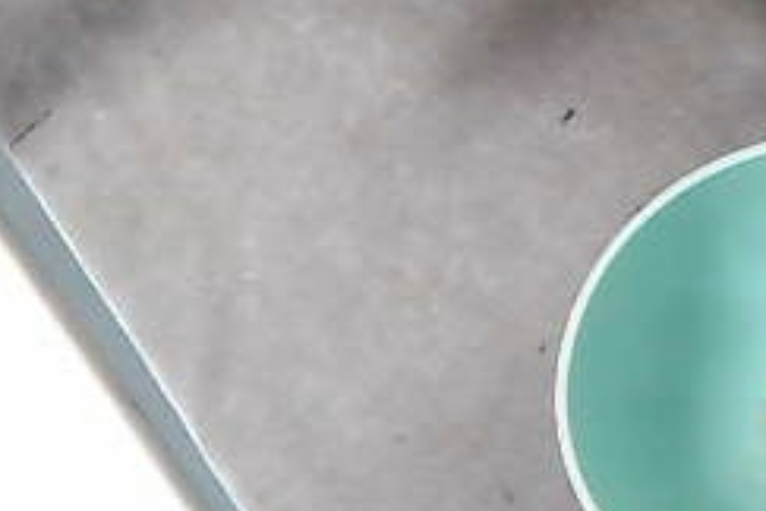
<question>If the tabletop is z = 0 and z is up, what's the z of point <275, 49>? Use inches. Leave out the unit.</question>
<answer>0.0</answer>
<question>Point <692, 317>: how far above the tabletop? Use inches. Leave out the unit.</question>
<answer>0.9</answer>
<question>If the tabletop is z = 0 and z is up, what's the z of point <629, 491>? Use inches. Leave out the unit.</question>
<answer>1.5</answer>
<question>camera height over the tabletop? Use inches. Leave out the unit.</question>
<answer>13.8</answer>
